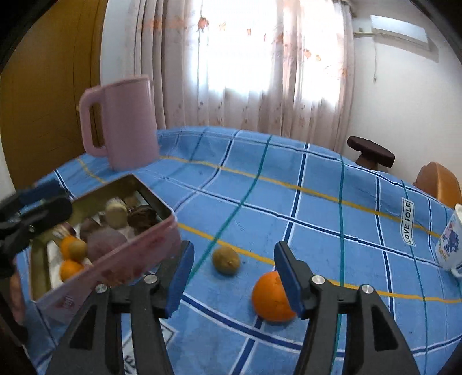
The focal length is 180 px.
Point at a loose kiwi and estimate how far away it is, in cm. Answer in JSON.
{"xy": [226, 260], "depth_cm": 16.0}
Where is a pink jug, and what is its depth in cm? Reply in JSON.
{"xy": [121, 124], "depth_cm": 30.7}
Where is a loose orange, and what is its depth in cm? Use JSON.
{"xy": [270, 298], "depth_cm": 11.8}
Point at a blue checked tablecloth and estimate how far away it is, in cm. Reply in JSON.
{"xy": [289, 185], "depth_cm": 29.8}
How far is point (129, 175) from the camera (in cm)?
24.7
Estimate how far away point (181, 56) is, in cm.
71.2
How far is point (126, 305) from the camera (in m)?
0.06
